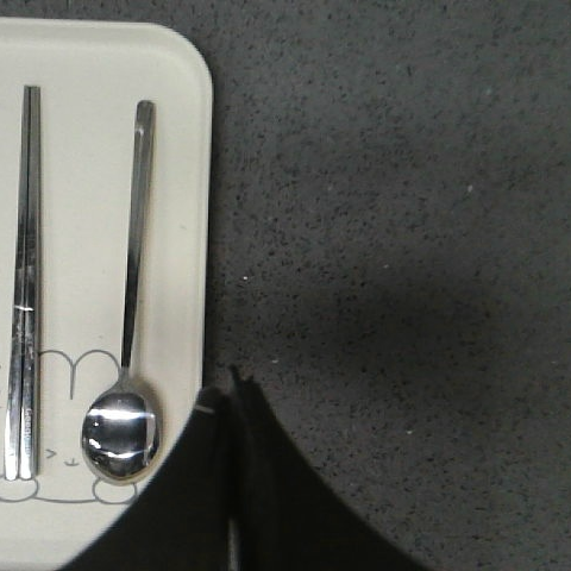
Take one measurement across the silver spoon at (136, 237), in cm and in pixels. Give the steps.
Real size ≈ 18.6 cm
Edges: (116, 482), (148, 102)
Size in pixels = √((148 − 116)² + (482 − 102)²) = 381 px
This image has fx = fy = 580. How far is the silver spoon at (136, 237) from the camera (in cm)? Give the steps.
Distance = focal length × real size / size in pixels = 580 × 18.6 / 381 = 28.3 cm
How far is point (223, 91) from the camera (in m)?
0.302
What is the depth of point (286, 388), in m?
0.286
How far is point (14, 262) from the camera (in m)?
0.288
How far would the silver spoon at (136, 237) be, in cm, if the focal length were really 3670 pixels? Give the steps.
Distance = focal length × real size / size in pixels = 3670 × 18.6 / 381 = 179.2 cm
